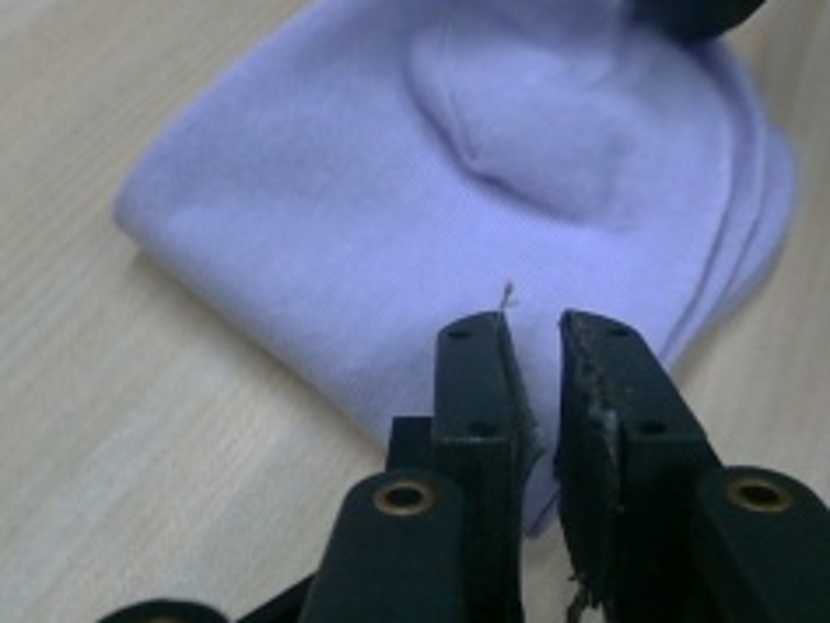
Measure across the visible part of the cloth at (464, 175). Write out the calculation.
Actual size ≈ 7.9 cm
Opposite edges: (289, 21), (675, 361)
Size in pixels = sqrt((675 - 289)^2 + (361 - 21)^2) = 514 px
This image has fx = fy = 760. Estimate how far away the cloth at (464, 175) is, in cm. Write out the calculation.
Depth = focal length * actual size / size in pixels = 760 * 7.9 / 514 = 11.7 cm
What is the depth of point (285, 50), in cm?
11.0
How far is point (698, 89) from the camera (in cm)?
13.8
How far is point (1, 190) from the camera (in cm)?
13.5
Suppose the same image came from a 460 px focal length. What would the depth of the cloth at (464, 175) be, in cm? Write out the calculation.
Depth = focal length * actual size / size in pixels = 460 * 7.9 / 514 = 7.1 cm
